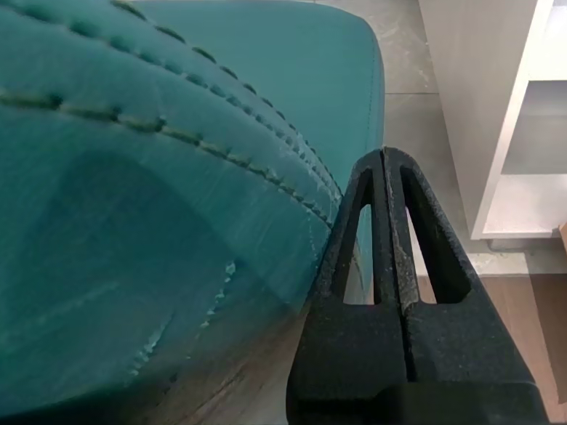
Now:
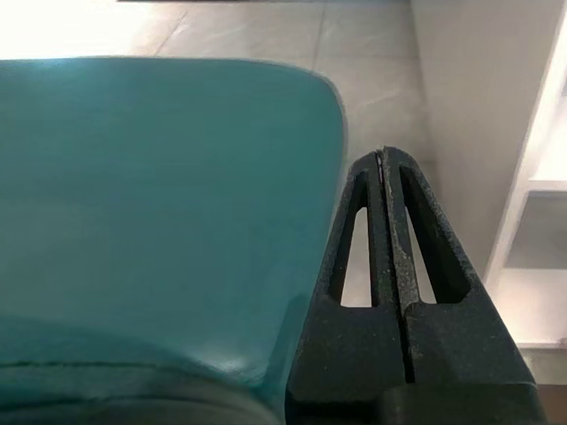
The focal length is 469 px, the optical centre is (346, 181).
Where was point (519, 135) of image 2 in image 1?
[522, 29]
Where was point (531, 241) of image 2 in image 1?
[526, 152]
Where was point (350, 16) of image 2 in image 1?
out of view
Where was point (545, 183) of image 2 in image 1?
[543, 73]
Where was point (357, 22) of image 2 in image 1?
out of view
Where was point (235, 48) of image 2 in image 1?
out of view
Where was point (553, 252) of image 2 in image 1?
[546, 161]
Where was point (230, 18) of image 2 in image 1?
out of view
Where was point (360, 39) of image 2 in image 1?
out of view
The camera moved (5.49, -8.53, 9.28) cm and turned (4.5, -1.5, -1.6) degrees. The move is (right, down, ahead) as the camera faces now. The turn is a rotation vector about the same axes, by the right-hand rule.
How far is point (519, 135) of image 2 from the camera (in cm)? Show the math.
Match in image 1: (522, 29)
Lens distortion: small
Corrected for the turn = (522, 29) rotated by (-4.5, 1.5, 1.6) degrees = (536, 72)
Shift in y = 72 − 135 = -63 px
Pixels from centre = 72 − 181 = -109 px
Depth = (focal length × move down − pixels from centre × move ahead) ÷ shift = (469 × (-8.53) − (-109) × 9.28) ÷ (-63) = (-4000.57 − (-1011.52)) ÷ (-63) = -2989.05 ÷ (-63) = 47.4 cm
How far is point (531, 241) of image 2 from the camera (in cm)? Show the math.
Match in image 1: (526, 152)
Lens distortion: small
Corrected for the turn = (526, 152) rotated by (-4.5, 1.5, 1.6) degrees = (540, 194)
Shift in y = 194 − 241 = -47 px
Pixels from centre = 194 − 181 = 13 px
Depth = (focal length × move down − pixels from centre × move ahead) ÷ shift = (469 × (-8.53) − 13 × 9.28) ÷ (-47) = (-4000.57 − 120.64) ÷ (-47) = -4121.21 ÷ (-47) = 87.7 cm
